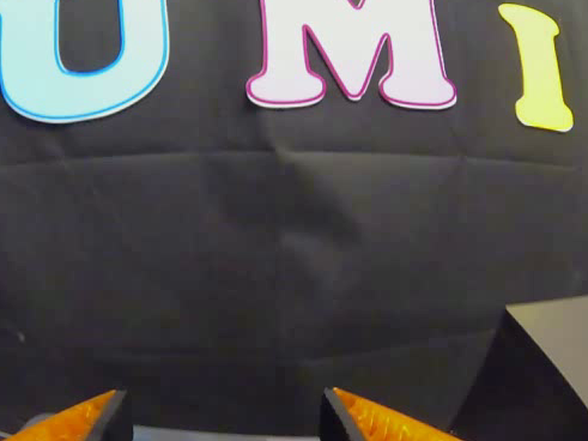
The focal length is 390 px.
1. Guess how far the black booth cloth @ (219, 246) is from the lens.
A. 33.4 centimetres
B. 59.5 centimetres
B
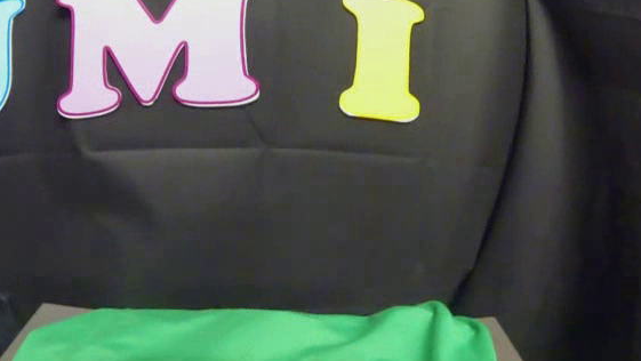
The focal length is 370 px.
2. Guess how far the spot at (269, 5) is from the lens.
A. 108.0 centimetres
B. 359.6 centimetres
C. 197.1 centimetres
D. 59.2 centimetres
D
